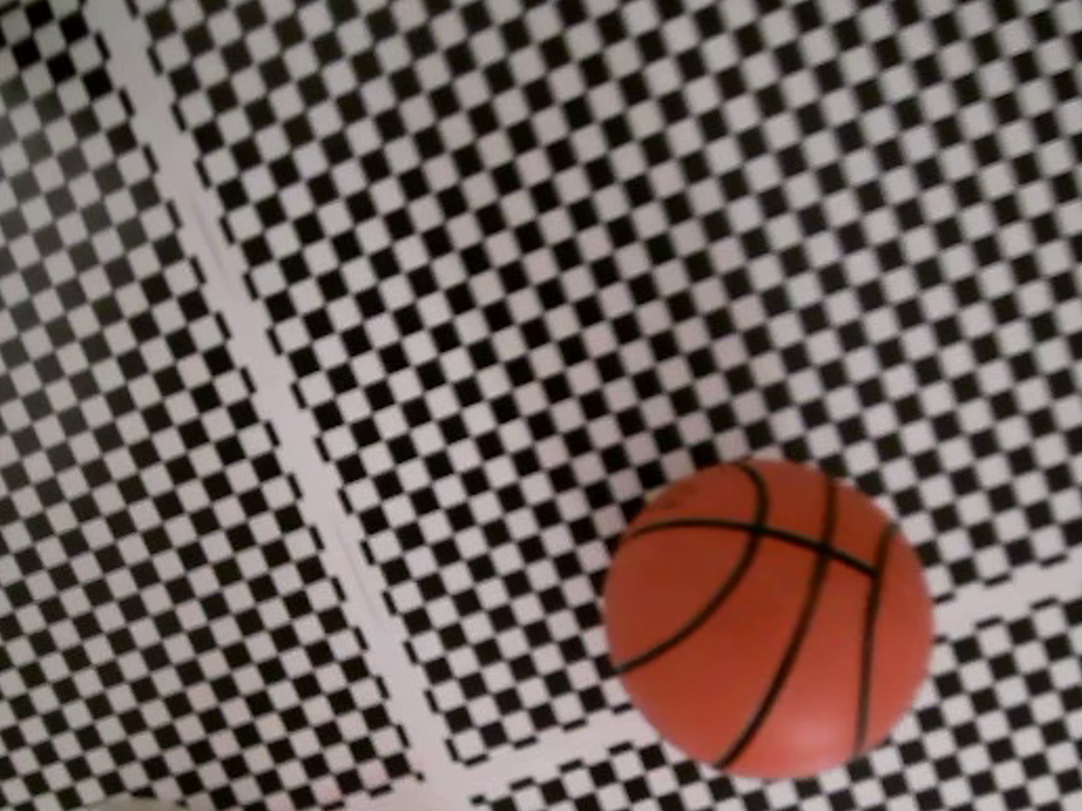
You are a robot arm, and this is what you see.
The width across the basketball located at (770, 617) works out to 5.7 cm.
